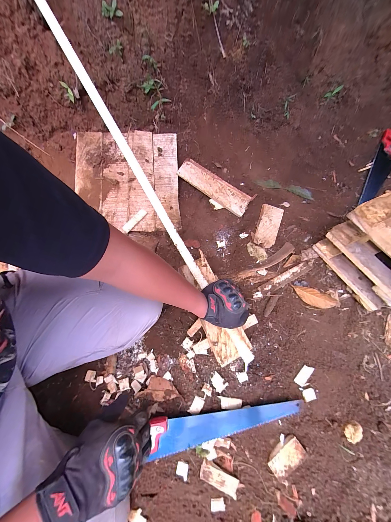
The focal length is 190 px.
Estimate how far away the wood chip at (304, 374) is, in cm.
52.1
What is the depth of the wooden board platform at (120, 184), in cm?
70.4
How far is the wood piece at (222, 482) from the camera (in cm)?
45.5
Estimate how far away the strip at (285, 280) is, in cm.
61.8
